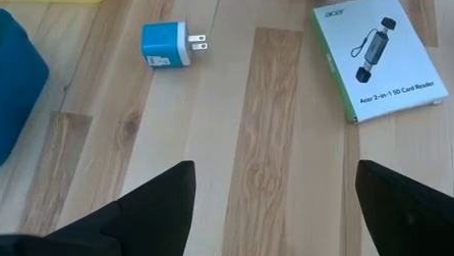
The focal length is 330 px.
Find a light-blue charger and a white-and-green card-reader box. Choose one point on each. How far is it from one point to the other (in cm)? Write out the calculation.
Light-blue charger: pixel (166, 42), depth ≈ 28.5 cm
White-and-green card-reader box: pixel (379, 54), depth ≈ 30.0 cm
Difference in the image plane ≈ 19.0 cm
Depth difference = 30.0 - 28.5 = 1.5 cm
Straight-line distance = sqrt(difference in the image plane^2 + depth difference^2) = sqrt(19.0^2 + 1.5^2) = 19.1 cm
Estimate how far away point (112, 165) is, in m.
0.28
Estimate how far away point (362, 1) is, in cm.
32.4
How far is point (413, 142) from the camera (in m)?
0.28
